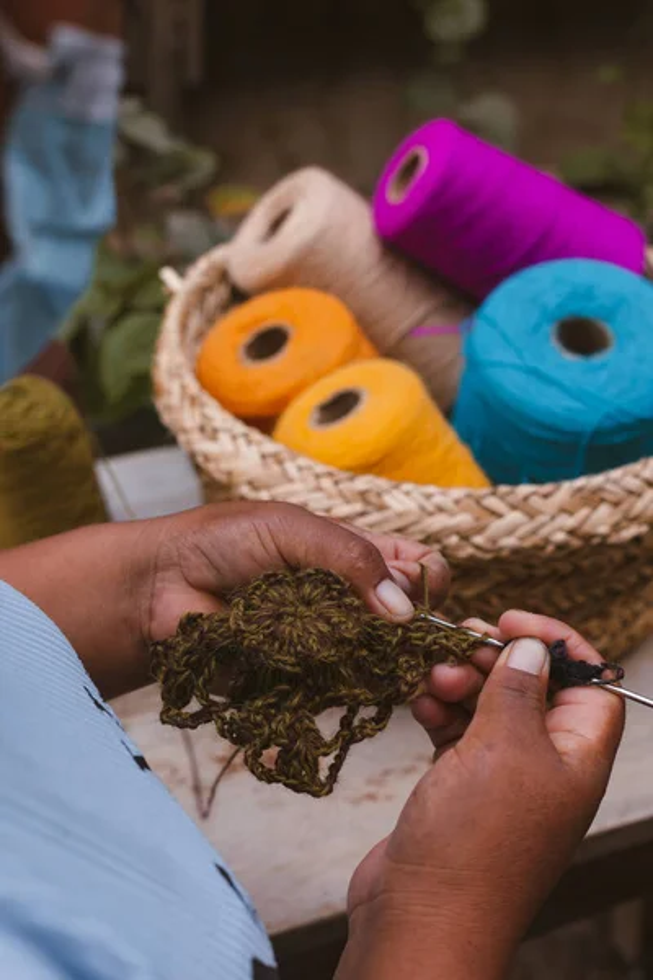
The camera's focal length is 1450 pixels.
[request] From this photo, how wide is the magenta yarn spool @ (x=492, y=211) (centimeters)? Tell me briefly.
[reply] Roughly 7.7cm.
[request] How long is the green yarn @ (x=296, y=673) please (centimeters)? Tell me briefly.
[reply] About 11.5cm.
[request] quick check: the green yarn @ (x=296, y=673) or the magenta yarn spool @ (x=492, y=211) closer to cam? Tell me briefly.
[reply] The green yarn, it seems.
[request] How far from the camera would you say the beige yarn spool @ (x=350, y=271) is (centimeters)? Tell me briefly.
[reply] Depth: 78.7cm.
